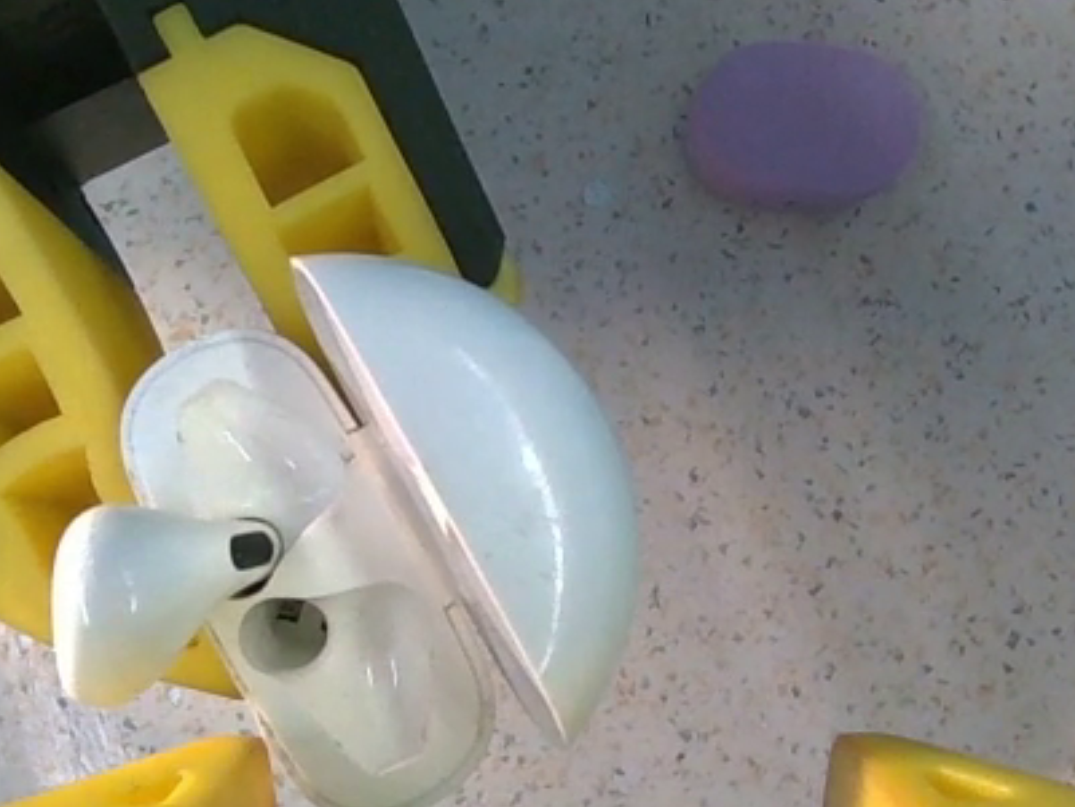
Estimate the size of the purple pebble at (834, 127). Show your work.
Actual span ≈ 6.1 cm
Edge pixels: (687, 127), (920, 127)
Span in the image = 920 - 687 = 233 px
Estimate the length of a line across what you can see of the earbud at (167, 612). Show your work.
Actual span ≈ 1.4 cm
Edge pixels: (167, 513), (167, 668)
Span in the image = 668 - 513 = 155 px
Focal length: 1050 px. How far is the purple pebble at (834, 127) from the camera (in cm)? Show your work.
Distance from the camera = focal length * actual span / span in the image = 1050 * 6.1 / 233 = 27.5 cm
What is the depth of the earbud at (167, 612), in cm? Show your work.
Distance from the camera = focal length * actual span / span in the image = 1050 * 1.4 / 155 = 9.5 cm
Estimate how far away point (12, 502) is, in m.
0.101
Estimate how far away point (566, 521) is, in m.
0.085
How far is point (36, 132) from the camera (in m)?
0.128
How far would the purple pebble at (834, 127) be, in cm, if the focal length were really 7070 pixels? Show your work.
Distance from the camera = focal length * actual span / span in the image = 7070 * 6.1 / 233 = 185.1 cm
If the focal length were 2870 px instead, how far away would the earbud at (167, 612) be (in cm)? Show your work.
Distance from the camera = focal length * actual span / span in the image = 2870 * 1.4 / 155 = 25.9 cm
